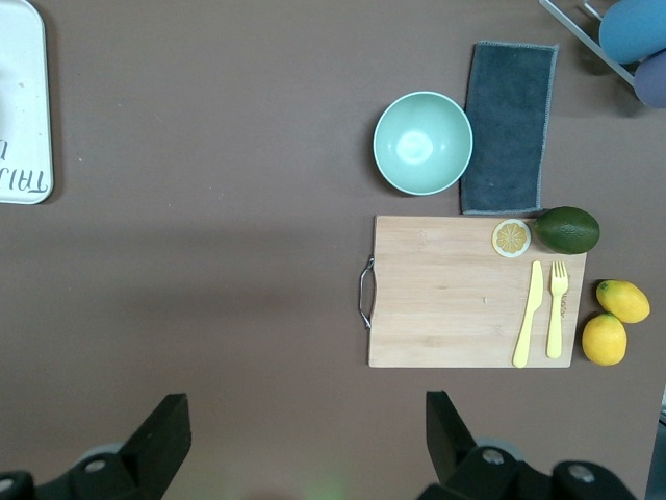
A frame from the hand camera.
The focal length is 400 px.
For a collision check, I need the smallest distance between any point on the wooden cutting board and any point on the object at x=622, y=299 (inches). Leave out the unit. 0.8
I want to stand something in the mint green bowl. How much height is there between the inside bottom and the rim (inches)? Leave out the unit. 1.5
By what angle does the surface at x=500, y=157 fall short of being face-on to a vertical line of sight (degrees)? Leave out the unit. 1
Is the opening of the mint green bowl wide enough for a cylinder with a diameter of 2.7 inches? Yes
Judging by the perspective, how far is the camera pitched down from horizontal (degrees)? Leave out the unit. 80
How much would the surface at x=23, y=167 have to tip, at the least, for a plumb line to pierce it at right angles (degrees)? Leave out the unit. 0
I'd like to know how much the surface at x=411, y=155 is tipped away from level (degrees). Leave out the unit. 1
